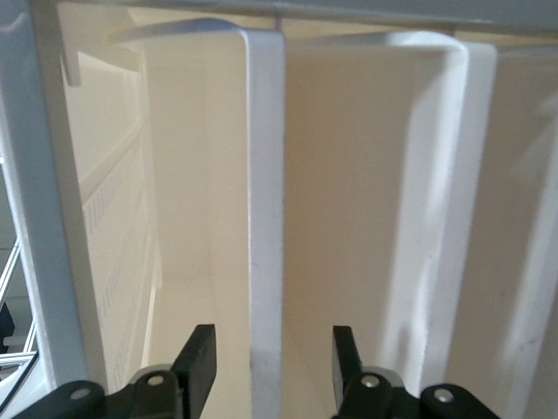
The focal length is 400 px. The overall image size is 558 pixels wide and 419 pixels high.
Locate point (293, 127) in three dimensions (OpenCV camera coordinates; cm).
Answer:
(1.1, -6.0, 29.4)

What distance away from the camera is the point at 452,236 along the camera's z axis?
0.474ft

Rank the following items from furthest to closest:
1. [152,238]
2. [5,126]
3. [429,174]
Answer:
[152,238] > [429,174] > [5,126]

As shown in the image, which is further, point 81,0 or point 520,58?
point 520,58

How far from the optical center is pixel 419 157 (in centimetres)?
15.8

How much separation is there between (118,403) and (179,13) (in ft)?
0.381

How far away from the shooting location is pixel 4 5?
0.320ft

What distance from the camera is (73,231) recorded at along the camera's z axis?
0.396ft

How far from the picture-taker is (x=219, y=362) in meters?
0.327

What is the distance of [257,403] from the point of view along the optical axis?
151mm

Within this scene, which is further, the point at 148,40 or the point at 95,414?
the point at 148,40

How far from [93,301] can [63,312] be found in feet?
0.035

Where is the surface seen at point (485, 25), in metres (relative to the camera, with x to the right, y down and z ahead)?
(0.069, -0.062, 0.130)

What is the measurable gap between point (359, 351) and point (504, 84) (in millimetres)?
157

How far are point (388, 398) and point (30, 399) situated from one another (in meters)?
0.489

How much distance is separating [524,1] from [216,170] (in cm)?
36.4

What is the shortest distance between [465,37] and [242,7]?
0.080 metres

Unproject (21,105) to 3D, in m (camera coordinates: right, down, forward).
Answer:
(-0.066, -0.027, 0.104)

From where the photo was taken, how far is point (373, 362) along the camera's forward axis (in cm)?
20.9

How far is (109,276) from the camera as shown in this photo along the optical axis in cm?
19.2

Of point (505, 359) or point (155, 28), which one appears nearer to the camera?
point (155, 28)

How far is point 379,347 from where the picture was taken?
20.3cm

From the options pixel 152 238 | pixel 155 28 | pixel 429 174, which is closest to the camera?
pixel 155 28
